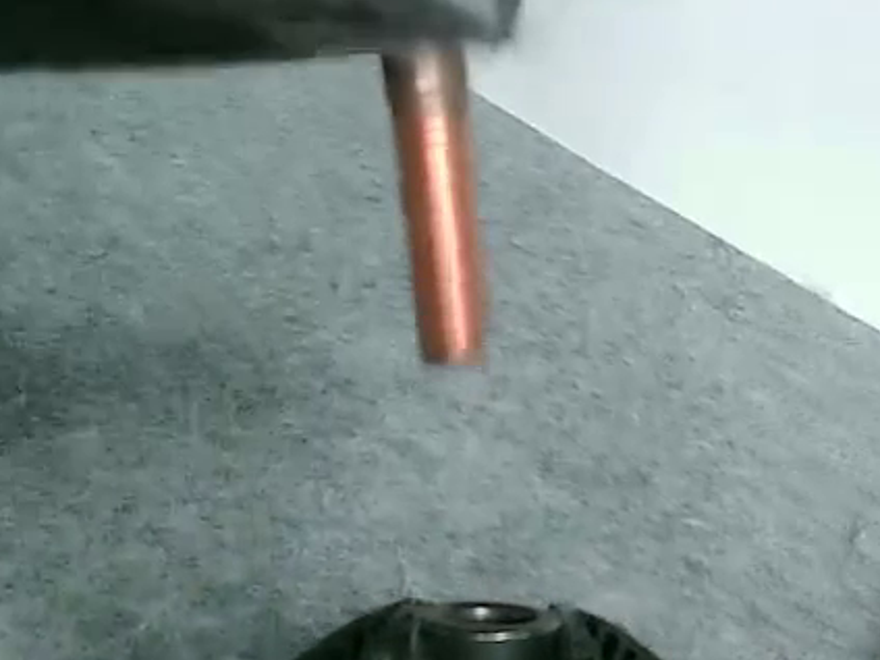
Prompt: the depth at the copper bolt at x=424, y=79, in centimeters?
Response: That's 9.7 cm.

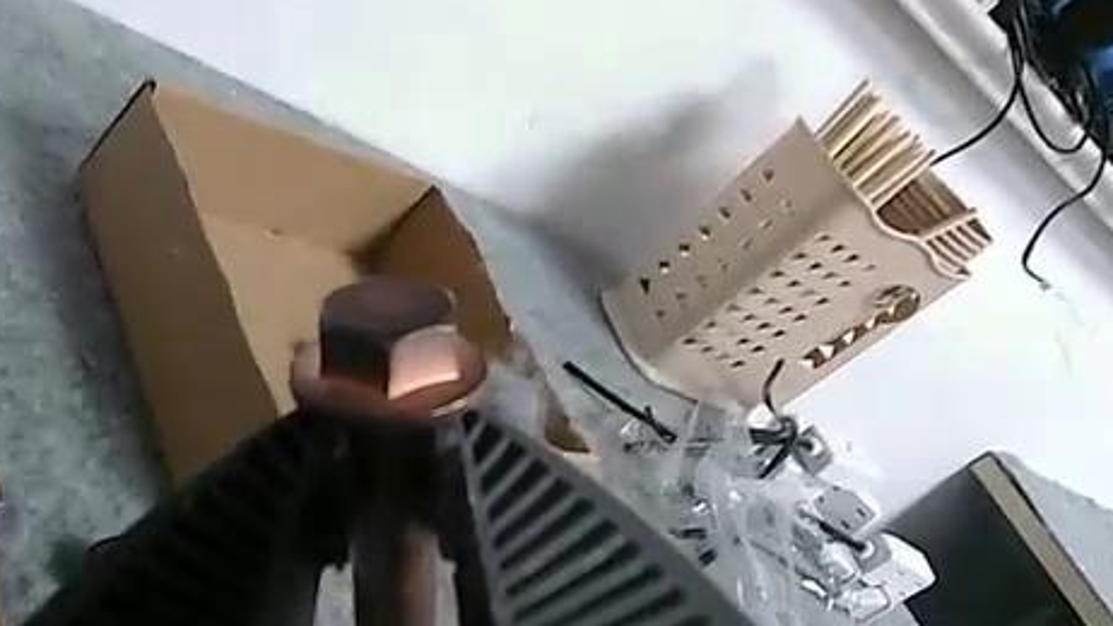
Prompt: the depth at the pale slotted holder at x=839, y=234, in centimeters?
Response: That's 58.9 cm.

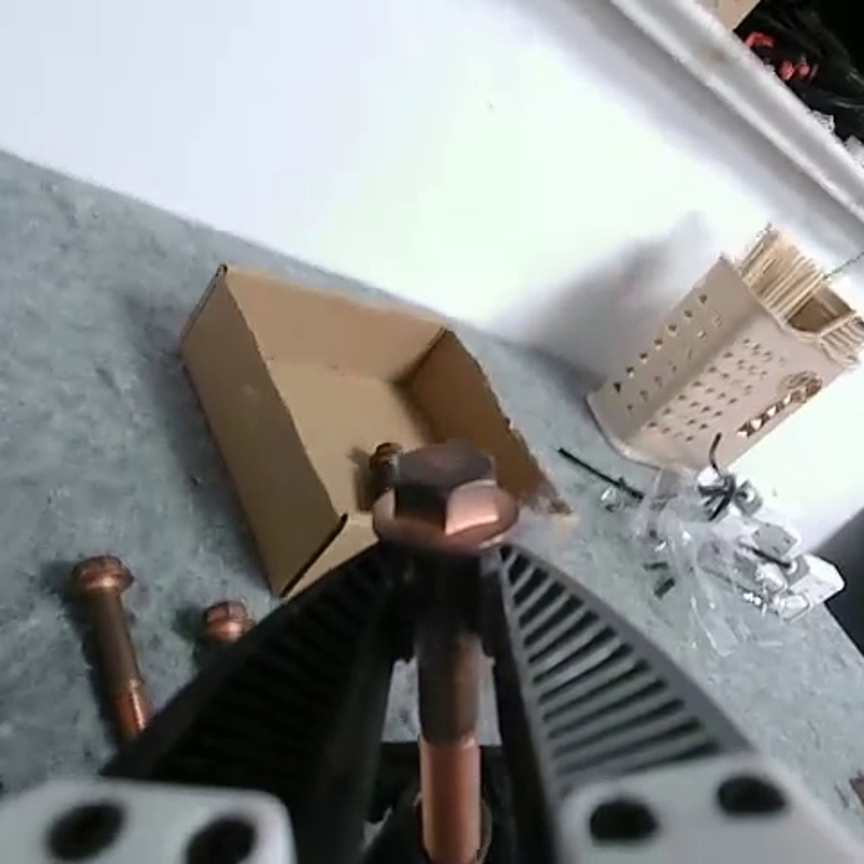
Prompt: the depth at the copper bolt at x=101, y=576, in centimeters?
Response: That's 26.2 cm.

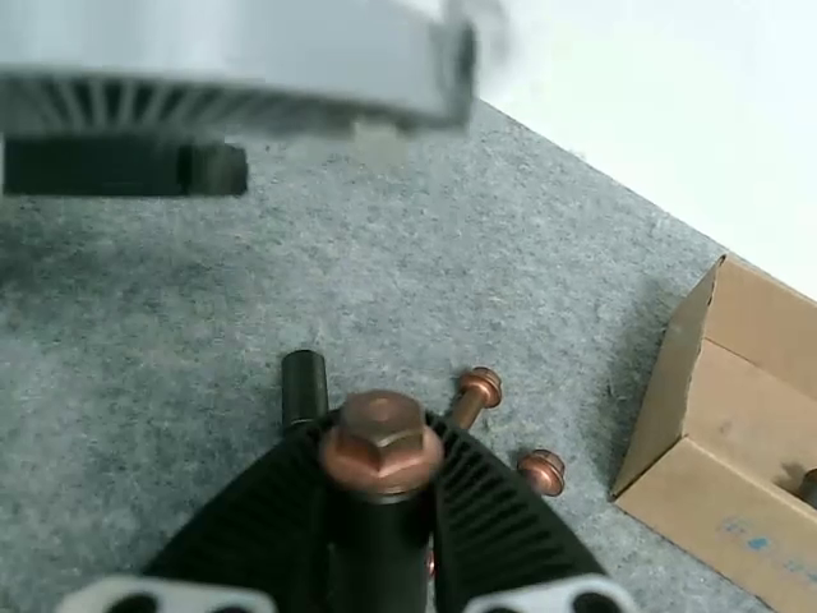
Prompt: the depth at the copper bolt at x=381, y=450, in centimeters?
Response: That's 9.8 cm.

